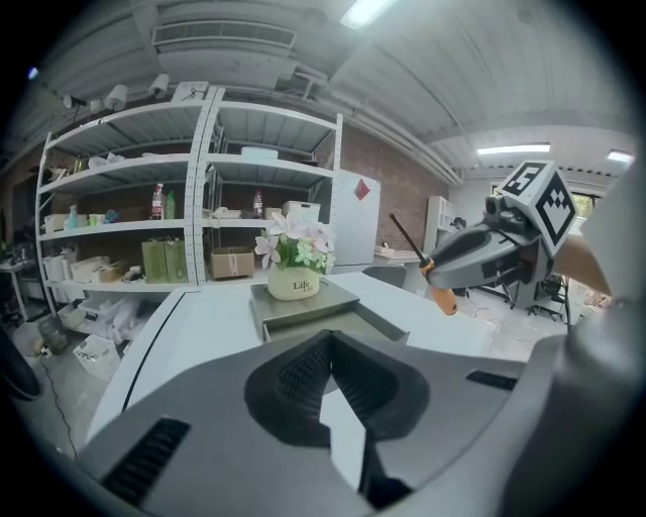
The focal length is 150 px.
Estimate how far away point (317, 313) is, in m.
0.318
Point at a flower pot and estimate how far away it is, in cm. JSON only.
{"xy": [288, 284], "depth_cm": 32.2}
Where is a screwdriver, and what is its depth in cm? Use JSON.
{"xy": [445, 297], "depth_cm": 16.0}
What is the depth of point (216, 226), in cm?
83.2
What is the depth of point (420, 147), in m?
2.029
